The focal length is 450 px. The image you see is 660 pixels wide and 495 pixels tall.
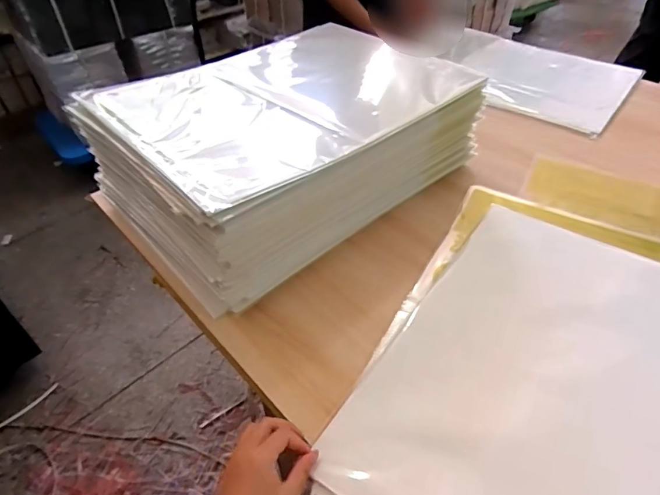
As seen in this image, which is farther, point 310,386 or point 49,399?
point 49,399

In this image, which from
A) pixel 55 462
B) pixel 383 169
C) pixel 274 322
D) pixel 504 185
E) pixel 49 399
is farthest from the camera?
pixel 49 399

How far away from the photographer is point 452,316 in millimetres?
619

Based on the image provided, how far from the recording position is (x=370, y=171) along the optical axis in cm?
65.4

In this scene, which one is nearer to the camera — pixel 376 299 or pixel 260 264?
pixel 260 264

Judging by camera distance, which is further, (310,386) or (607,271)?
(607,271)

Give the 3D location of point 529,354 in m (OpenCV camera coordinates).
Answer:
(0.264, 0.142, 0.596)

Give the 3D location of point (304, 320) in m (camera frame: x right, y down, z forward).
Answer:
(-0.035, 0.098, 0.609)

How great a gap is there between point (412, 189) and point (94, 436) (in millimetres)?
1092

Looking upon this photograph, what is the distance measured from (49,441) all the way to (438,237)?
115.6 cm

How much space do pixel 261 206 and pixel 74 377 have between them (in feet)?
3.748

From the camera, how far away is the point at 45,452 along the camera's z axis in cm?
117.3

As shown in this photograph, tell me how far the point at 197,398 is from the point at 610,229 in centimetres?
110.1

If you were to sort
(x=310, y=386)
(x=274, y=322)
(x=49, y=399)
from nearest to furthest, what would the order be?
(x=310, y=386), (x=274, y=322), (x=49, y=399)

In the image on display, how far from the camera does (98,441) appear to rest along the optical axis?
1.204 m

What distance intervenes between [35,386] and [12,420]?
0.097 meters

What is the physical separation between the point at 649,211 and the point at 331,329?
1.897 feet

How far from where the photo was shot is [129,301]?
1.571 meters

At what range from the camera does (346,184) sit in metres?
0.627

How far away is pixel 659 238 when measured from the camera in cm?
70.1

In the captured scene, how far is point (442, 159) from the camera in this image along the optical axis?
2.579 ft

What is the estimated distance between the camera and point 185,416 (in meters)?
1.261

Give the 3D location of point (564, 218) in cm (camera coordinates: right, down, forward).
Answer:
(38.5, -4.7, 74.1)
